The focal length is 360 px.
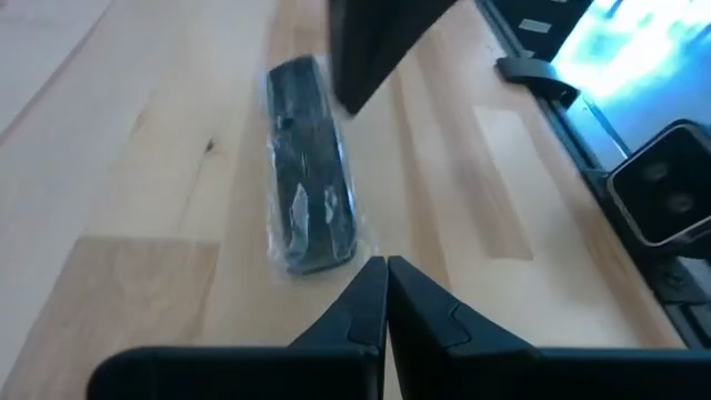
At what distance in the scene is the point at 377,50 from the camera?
129 mm

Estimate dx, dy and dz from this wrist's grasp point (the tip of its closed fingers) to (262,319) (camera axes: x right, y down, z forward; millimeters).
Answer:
(-41, 19, 8)

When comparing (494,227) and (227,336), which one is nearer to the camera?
(227,336)

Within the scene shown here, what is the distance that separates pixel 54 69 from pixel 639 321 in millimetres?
285

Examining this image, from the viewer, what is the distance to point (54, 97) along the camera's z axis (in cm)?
15.9

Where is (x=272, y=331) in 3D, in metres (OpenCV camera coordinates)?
(-0.027, 0.041, 0.116)

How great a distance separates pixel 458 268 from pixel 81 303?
131mm

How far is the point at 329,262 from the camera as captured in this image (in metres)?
0.128

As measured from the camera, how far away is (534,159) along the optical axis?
0.668 feet

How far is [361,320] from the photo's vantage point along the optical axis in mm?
66

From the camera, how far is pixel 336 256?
5.06 inches

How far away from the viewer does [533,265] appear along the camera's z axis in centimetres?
15.5

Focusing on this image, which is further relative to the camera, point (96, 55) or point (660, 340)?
point (96, 55)

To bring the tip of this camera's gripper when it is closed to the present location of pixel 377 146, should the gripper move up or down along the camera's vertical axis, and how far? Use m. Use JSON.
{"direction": "up", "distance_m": 0.048}

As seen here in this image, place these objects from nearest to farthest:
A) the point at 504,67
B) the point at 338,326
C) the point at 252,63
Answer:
the point at 338,326 < the point at 252,63 < the point at 504,67

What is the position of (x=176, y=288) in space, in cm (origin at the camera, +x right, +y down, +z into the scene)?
(-6.0, 2.8, 11.8)

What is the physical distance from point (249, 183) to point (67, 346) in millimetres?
79

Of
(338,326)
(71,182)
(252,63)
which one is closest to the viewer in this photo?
(338,326)

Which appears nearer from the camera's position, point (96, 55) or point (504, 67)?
point (96, 55)

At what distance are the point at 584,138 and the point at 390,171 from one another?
0.468ft

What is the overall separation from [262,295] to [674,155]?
18.1 centimetres

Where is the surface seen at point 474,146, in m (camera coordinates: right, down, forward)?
(0.065, -0.032, 0.200)

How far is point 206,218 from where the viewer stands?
13.7 centimetres

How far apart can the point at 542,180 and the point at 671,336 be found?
87 millimetres

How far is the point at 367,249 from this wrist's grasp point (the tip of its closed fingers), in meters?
0.034

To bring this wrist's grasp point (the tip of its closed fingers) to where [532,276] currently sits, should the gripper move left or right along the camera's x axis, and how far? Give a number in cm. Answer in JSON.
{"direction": "right", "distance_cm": 6.4}

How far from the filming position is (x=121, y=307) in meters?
0.111
